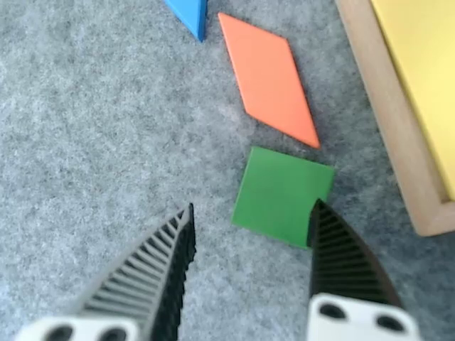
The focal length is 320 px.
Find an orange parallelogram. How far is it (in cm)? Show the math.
Pixel: (269, 79)
Endpoints: (239, 89), (297, 71)
Apparent size = √((297 - 239)² + (89 - 71)²) = 61 px
Physical size ≈ 2.5 cm
Distance = focal length · physical size / apparent size = 320 · 2.5 / 61 = 13.1 cm
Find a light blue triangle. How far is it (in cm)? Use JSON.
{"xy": [188, 11], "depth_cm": 14.9}
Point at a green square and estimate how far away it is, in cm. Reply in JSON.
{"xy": [282, 197], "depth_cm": 13.4}
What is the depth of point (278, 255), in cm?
14.3
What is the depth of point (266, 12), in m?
0.147
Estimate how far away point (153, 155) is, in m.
0.161
